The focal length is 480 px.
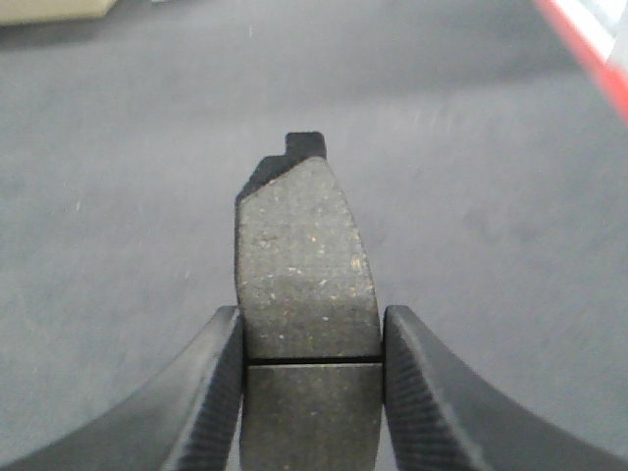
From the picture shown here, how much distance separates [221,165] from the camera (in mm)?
561

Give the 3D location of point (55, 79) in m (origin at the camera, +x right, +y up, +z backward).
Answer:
(-0.401, 0.218, -0.761)

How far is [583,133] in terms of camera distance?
51.5 cm

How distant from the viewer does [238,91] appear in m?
0.670

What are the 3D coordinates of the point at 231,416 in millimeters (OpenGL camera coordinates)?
(-17, -41, -101)

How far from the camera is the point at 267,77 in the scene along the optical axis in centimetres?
68.7

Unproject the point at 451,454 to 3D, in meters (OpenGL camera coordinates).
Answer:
(0.019, -0.033, -0.068)

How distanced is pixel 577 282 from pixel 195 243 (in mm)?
342

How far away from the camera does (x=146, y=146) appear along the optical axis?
606 mm

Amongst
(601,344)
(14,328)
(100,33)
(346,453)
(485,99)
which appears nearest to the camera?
(346,453)

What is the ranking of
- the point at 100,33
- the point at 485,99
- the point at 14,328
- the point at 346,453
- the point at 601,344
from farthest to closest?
the point at 100,33, the point at 485,99, the point at 14,328, the point at 601,344, the point at 346,453

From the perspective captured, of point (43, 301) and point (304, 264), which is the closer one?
point (304, 264)

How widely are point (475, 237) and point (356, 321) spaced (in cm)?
34.9

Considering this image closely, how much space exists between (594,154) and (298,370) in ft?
1.583

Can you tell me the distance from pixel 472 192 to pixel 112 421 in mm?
452

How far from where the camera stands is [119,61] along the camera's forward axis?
0.778 metres

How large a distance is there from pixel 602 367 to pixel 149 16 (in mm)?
880

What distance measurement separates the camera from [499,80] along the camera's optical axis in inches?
23.76

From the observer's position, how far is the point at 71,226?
52.3cm

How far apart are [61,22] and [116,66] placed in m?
0.261

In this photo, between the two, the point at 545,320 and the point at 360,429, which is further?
the point at 545,320

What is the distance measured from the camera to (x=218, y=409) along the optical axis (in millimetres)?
89

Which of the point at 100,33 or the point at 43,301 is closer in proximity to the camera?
the point at 43,301
